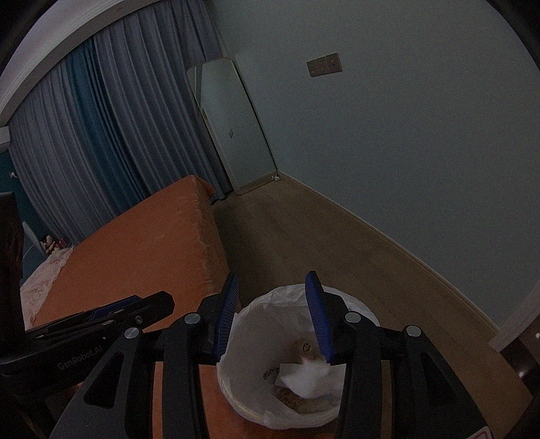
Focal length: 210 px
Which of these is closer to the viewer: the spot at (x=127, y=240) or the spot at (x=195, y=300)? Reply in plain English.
Looking at the spot at (x=127, y=240) and the spot at (x=195, y=300), what sits nearer the lens is the spot at (x=195, y=300).
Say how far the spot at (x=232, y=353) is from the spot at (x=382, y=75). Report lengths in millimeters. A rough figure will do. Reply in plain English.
distance from the spot at (x=232, y=353) to the spot at (x=382, y=75) is roughly 911 mm
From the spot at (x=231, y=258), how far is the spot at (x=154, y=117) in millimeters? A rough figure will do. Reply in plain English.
Straight-line distance, the spot at (x=231, y=258) to the spot at (x=154, y=117): 1491 mm.
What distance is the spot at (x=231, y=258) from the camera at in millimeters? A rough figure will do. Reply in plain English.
From the viewpoint of this photo, the spot at (x=231, y=258) is 1319 mm away.
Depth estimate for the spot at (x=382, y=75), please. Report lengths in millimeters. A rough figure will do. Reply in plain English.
In this image, the depth of the spot at (x=382, y=75) is roughly 523 mm.
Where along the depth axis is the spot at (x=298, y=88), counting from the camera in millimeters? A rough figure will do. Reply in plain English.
The spot at (x=298, y=88) lies at roughly 1048 mm from the camera.
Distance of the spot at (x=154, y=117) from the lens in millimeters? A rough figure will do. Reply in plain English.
In camera coordinates, the spot at (x=154, y=117) has a depth of 1550 mm.
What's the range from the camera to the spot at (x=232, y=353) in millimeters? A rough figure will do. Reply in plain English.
The estimated depth of the spot at (x=232, y=353) from the camera is 302 mm.
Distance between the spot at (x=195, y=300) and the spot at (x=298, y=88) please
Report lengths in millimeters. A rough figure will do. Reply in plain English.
The 3D distance between the spot at (x=195, y=300) and the spot at (x=298, y=88) comes to 1211 mm.
